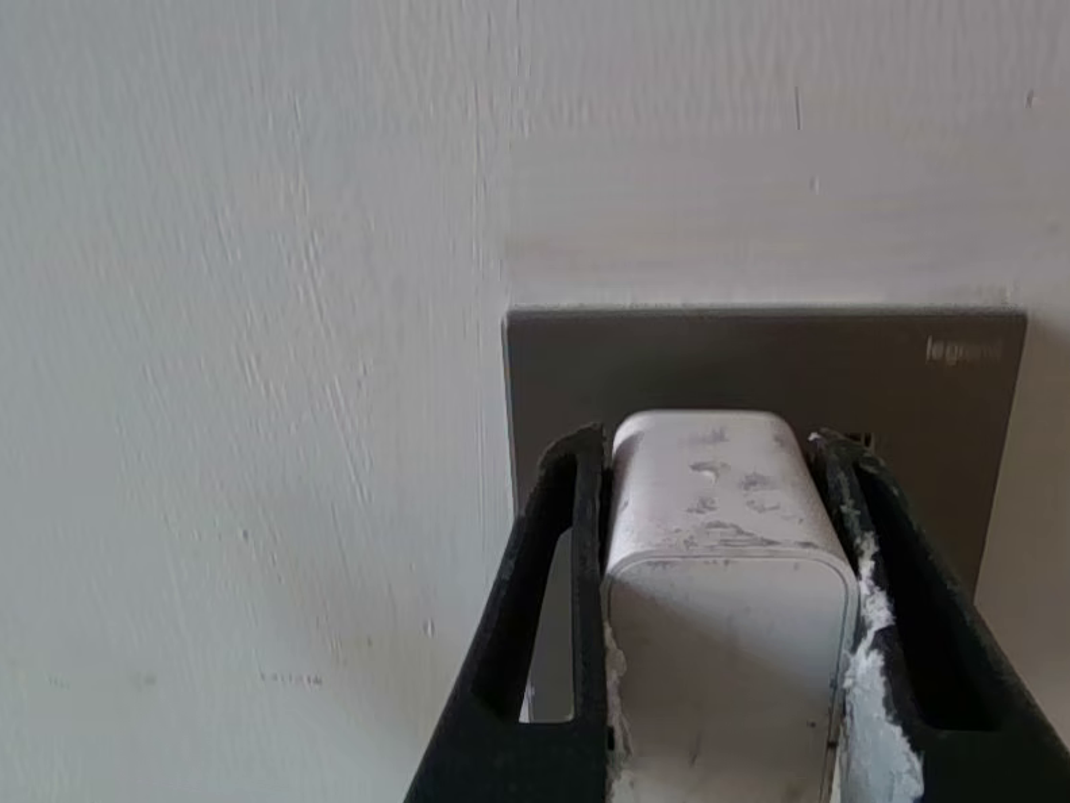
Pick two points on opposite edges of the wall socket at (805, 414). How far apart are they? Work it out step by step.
Actual size ≈ 8.7 cm
Endpoints: (505, 358), (1003, 451)
Size in pixels = √((1003 - 505)² + (451 - 358)²) = 507 px
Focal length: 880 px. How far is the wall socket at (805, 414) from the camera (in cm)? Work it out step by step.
Depth = focal length × actual size / size in pixels = 880 × 8.7 / 507 = 15.1 cm
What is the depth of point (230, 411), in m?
0.15
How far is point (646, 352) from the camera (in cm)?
14.4
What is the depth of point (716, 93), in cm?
13.4
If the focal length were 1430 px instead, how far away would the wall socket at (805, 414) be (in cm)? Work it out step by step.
Depth = focal length × actual size / size in pixels = 1430 × 8.7 / 507 = 24.5 cm
